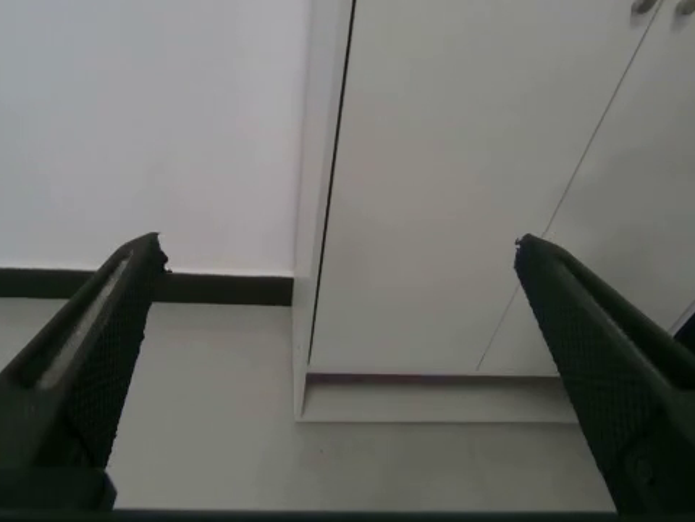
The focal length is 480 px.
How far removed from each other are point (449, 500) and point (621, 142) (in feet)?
1.403

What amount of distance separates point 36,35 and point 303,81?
0.303 meters

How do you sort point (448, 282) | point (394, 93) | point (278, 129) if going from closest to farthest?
point (394, 93)
point (448, 282)
point (278, 129)

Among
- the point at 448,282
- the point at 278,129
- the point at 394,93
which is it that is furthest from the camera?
the point at 278,129

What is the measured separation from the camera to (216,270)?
2.335 ft

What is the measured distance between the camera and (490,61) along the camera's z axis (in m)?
0.354

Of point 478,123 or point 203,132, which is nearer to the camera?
point 478,123

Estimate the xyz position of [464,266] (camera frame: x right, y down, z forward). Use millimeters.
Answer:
(111, 5, 474)

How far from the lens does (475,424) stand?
0.658 meters

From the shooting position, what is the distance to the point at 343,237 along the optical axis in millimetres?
429

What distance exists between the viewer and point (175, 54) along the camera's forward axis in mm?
529

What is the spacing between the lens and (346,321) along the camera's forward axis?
499mm

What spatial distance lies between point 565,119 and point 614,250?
0.532ft

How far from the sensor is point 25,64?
50.9 cm

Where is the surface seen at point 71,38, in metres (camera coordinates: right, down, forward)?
(-0.311, -0.251, 0.502)

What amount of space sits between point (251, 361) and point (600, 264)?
45.1 cm

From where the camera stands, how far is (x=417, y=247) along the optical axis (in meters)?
0.451

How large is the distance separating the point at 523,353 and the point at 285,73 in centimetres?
43.7

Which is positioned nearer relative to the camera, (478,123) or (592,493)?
(478,123)

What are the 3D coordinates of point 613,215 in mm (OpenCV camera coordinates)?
(243, -42, 458)

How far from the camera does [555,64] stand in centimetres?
36.4

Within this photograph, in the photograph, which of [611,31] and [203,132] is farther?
[203,132]

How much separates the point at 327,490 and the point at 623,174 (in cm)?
45.2
